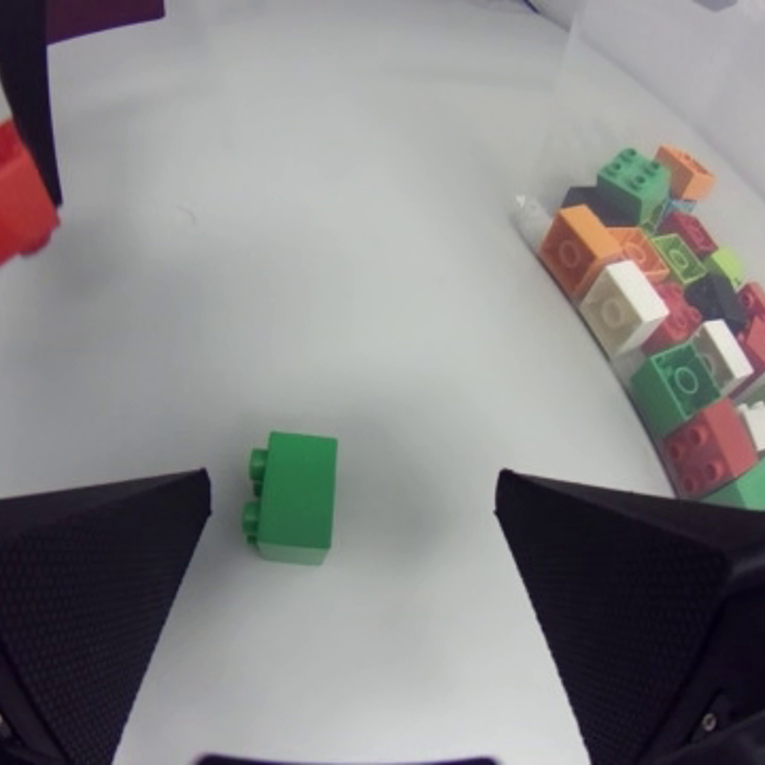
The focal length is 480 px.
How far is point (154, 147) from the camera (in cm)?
24.4
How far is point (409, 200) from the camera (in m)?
0.244
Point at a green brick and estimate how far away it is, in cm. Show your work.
Position in the image: (298, 496)
Opposite edges: (256, 495), (335, 501)
Span in the image = sqrt((335 - 256)^2 + (501 - 495)^2) = 79 px
True span: about 2.1 cm
Depth = focal length * true span / span in the image = 480 * 2.1 / 79 = 12.8 cm
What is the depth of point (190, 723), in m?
0.107
